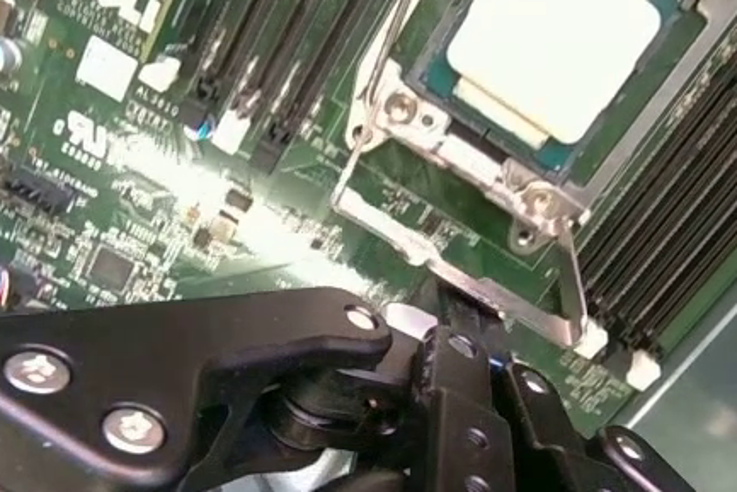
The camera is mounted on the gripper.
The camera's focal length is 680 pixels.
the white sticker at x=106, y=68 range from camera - 0.180m
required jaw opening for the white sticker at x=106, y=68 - 0.013m
